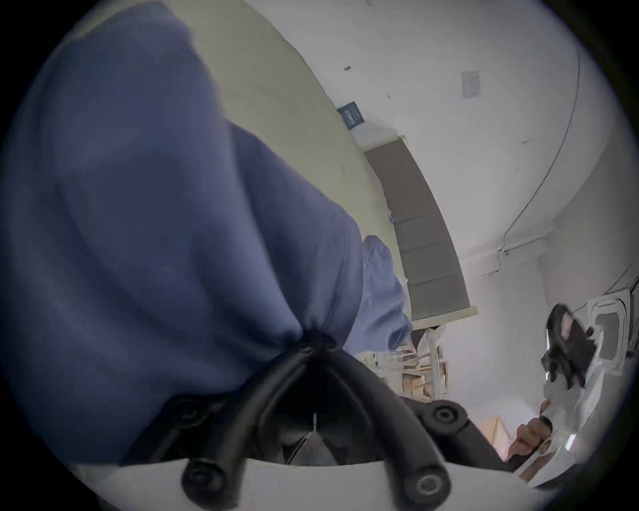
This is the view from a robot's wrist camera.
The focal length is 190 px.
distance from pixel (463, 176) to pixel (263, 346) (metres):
2.20
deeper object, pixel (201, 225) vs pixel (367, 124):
pixel (367, 124)
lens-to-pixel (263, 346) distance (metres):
0.10
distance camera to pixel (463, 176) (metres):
1.45
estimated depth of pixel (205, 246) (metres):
0.08
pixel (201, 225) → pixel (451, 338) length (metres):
5.20
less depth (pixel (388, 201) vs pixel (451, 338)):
pixel (388, 201)
